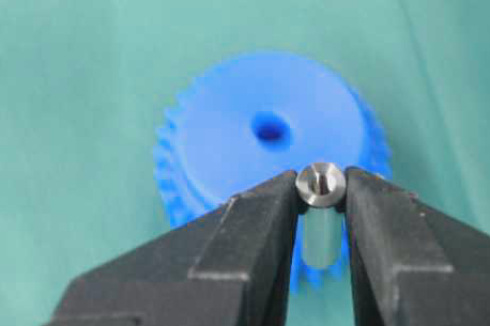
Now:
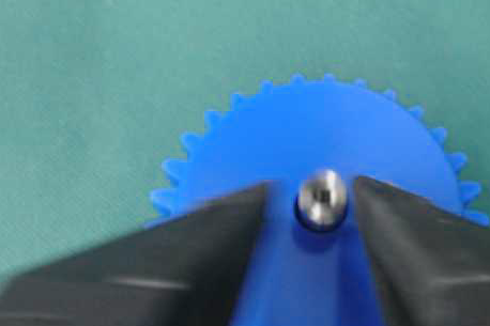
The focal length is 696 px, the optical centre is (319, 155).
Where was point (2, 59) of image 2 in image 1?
[44, 49]
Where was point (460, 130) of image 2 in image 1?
[376, 90]
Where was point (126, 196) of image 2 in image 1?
[134, 137]
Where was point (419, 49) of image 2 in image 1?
[348, 38]
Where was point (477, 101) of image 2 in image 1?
[389, 70]
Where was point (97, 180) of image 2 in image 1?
[113, 127]
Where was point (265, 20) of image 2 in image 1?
[236, 20]
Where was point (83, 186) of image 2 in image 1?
[103, 131]
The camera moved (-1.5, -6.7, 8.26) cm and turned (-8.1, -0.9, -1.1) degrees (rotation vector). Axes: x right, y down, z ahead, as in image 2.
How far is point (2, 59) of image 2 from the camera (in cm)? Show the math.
Same point in image 1: (44, 49)
Lens distortion: small
With the camera's turn undone = (44, 49) rotated by (8.1, 0.9, 1.1) degrees = (51, -59)
Parallax in y = -59 - 59 = -118 px
Pixels from centre = -59 - 155 = -214 px
Depth = (focal length * move down - pixels from centre * move ahead) / parallax = (696 * (-6.7) - (-214) * 8.26) / (-118) = (-4663.2 - (-1767.64)) / (-118) = -2895.56 / (-118) = 24.5 cm
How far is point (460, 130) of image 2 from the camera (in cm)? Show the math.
Same point in image 1: (376, 90)
Lens distortion: small
With the camera's turn undone = (376, 90) rotated by (8.1, 0.9, 1.1) degrees = (391, -10)
Parallax in y = -10 - 130 = -140 px
Pixels from centre = -10 - 155 = -165 px
Depth = (focal length * move down - pixels from centre * move ahead) / parallax = (696 * (-6.7) - (-165) * 8.26) / (-140) = (-4663.2 - (-1362.9)) / (-140) = -3300.3 / (-140) = 23.6 cm
